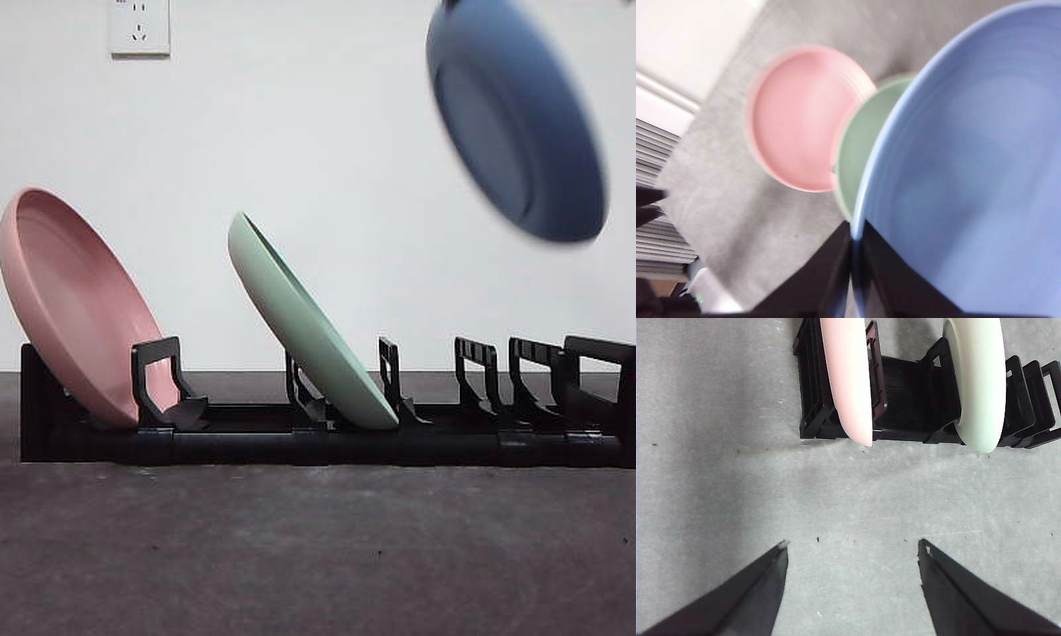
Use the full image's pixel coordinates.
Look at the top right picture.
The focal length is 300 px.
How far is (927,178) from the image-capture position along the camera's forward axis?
138 millimetres

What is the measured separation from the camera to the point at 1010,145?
14.9 centimetres

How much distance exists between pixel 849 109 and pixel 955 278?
0.338 meters

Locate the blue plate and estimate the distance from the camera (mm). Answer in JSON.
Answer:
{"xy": [969, 166], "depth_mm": 145}

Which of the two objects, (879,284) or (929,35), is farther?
(929,35)

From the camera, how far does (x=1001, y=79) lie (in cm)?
13.5

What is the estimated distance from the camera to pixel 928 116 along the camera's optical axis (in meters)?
0.128

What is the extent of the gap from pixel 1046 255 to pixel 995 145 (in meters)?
0.072

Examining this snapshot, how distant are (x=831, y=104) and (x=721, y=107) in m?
0.396

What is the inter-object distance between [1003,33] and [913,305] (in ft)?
0.363

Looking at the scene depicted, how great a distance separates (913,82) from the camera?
10.7 centimetres

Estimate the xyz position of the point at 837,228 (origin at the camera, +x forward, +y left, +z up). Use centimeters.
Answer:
(11.2, 0.4, -2.6)

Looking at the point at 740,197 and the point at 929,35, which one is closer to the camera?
the point at 929,35

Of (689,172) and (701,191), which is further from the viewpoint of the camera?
(689,172)

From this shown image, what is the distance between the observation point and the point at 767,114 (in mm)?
445

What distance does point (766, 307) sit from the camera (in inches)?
2.68

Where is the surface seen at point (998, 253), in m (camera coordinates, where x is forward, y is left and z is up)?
(0.157, -0.079, -0.050)

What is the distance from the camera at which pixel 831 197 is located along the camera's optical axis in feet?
1.601
